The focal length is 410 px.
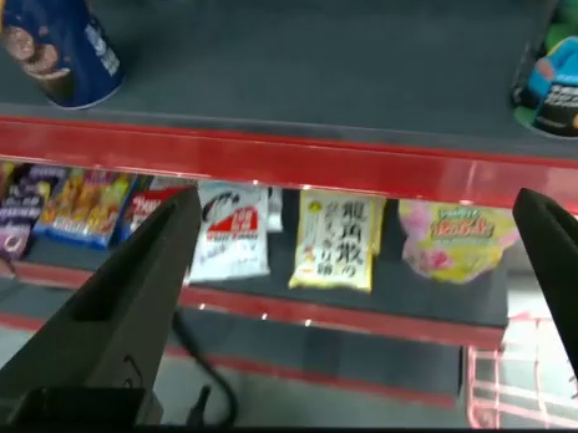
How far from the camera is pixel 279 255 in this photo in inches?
27.55

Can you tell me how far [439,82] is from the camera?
284 millimetres

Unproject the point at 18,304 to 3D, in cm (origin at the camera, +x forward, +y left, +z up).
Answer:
(124.6, 78.9, -25.6)

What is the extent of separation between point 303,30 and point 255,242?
16.25 inches

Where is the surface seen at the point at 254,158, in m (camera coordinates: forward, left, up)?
(0.300, 0.025, 0.042)

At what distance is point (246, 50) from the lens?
0.335 metres

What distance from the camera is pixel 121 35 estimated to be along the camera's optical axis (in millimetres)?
373

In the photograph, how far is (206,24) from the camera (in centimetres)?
36.4

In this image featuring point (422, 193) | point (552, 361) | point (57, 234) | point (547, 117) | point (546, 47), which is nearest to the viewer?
point (546, 47)

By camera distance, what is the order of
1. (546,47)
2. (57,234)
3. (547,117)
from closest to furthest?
(546,47)
(547,117)
(57,234)

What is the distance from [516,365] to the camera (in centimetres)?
97.9

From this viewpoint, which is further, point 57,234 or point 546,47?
point 57,234

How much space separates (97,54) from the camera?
0.297 metres

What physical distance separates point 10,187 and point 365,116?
2.859ft

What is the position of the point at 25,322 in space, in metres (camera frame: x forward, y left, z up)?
(1.225, 0.755, -0.306)

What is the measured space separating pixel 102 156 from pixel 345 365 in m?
0.826

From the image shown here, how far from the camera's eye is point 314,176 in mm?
295

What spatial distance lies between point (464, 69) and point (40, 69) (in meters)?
0.296

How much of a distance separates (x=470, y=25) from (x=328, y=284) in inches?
17.04

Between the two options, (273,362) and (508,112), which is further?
(273,362)

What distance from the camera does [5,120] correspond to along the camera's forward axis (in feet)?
1.115

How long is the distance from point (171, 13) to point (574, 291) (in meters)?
0.397

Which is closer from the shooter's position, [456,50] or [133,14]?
[456,50]
